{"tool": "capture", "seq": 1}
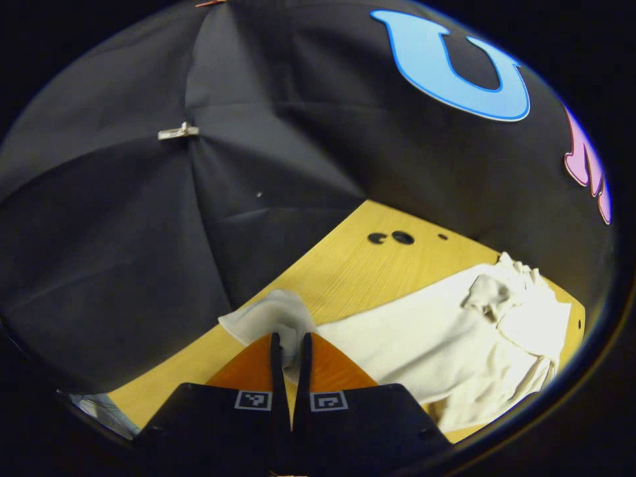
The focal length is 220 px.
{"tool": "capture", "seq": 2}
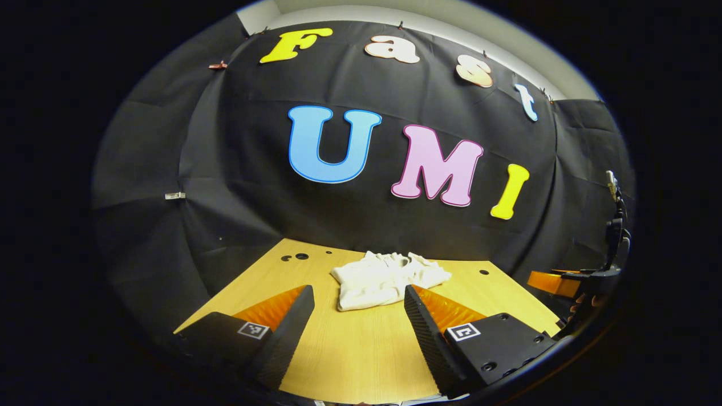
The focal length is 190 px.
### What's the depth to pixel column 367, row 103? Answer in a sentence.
The camera is 57.6 cm from pixel column 367, row 103.

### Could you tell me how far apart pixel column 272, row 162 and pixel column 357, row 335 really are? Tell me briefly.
Roughly 69.4 cm in a straight line.

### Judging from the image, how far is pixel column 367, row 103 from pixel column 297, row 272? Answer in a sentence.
I get 72.1 cm.

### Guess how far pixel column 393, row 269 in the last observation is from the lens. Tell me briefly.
65.6 cm from the camera.

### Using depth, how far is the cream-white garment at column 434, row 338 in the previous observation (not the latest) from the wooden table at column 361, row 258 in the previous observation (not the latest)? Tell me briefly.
19.8 cm or so.

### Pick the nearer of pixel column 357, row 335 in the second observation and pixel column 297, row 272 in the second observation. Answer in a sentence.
Pixel column 357, row 335 in the second observation is nearer.

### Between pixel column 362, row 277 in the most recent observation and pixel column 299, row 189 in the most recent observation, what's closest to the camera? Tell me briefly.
Pixel column 362, row 277 in the most recent observation.

